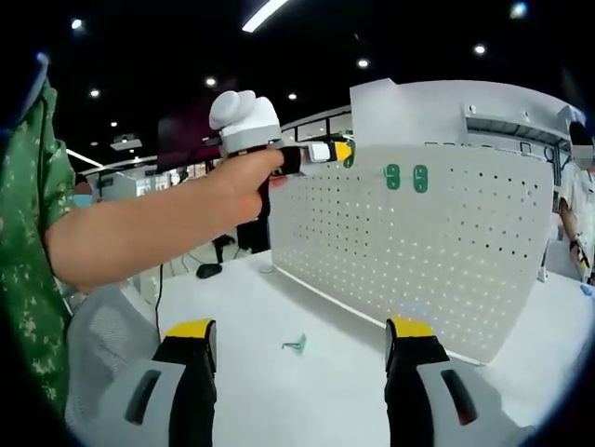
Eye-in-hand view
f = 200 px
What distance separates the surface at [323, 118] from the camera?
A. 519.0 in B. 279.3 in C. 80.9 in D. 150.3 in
D. 150.3 in
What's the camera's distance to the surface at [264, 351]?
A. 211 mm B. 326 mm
B. 326 mm
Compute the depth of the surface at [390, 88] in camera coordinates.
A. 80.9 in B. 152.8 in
A. 80.9 in
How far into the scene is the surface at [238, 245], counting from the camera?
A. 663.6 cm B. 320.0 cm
B. 320.0 cm
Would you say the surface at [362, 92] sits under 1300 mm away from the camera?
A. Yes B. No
B. No
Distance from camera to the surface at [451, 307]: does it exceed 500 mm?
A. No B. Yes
A. No
